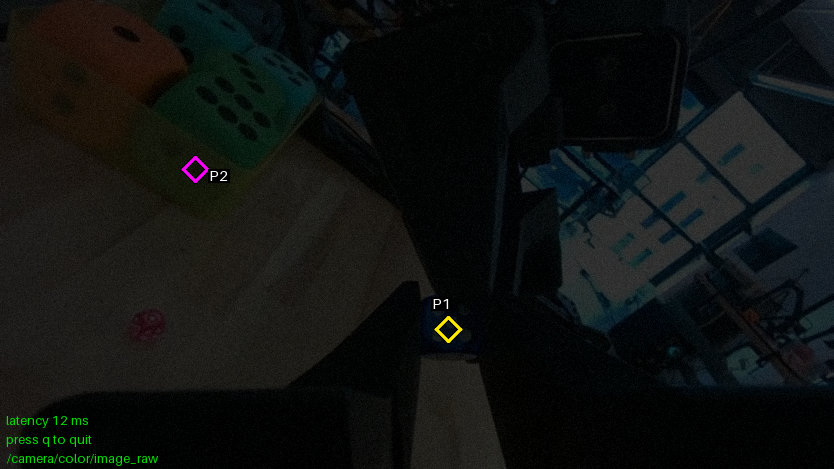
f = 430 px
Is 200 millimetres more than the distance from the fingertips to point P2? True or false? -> false
